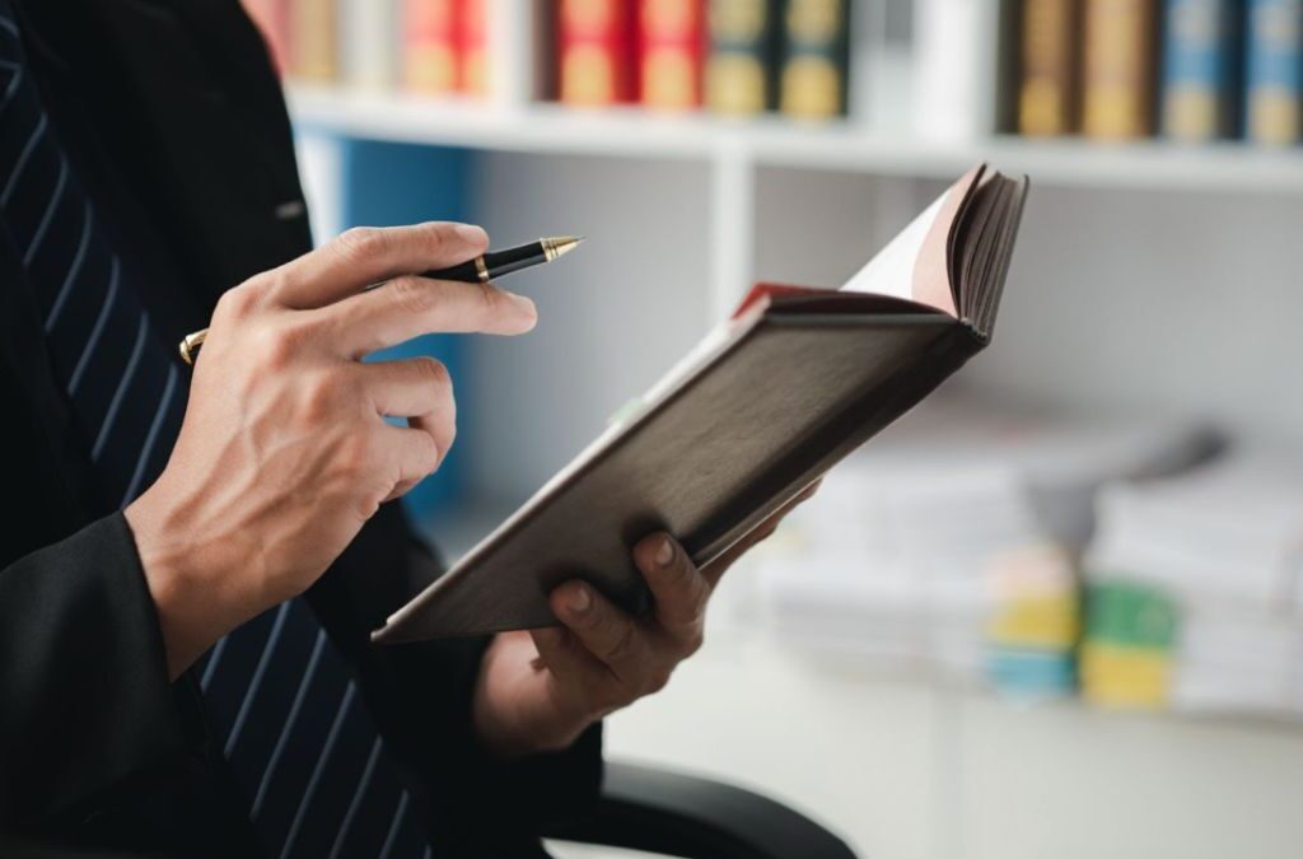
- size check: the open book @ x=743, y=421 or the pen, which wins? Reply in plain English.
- Comparing the open book @ x=743, y=421 and the pen, the one that measures more along its longest axis is the open book.
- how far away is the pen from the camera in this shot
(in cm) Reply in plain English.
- The camera is separated from the pen by 76.6 cm.
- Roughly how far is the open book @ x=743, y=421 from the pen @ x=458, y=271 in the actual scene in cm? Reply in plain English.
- The real-world distance between the open book @ x=743, y=421 and the pen @ x=458, y=271 is approximately 10.2 cm.
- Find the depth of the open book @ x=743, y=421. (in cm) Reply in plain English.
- Measured from the camera, the open book @ x=743, y=421 is 73.9 cm away.
